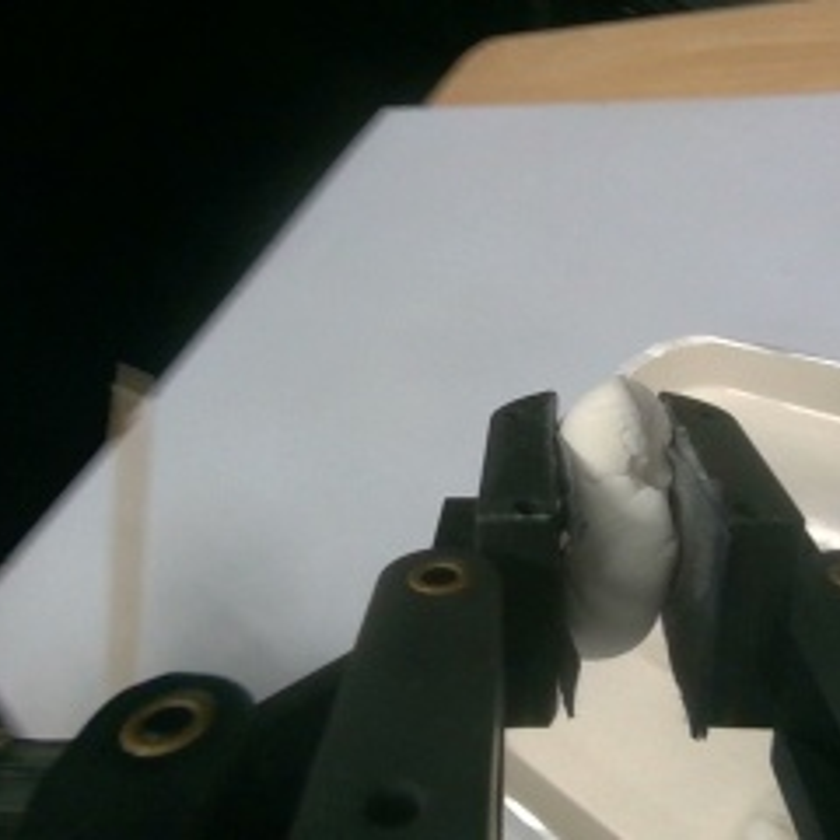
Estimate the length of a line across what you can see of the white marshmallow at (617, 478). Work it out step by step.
Actual span ≈ 3.6 cm
Edge pixels: (613, 380), (626, 649)
Span in pixels = √((626 − 613)² + (649 − 380)²) = 269 px
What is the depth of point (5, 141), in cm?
78.4
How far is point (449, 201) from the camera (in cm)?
42.2
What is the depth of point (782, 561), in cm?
7.6
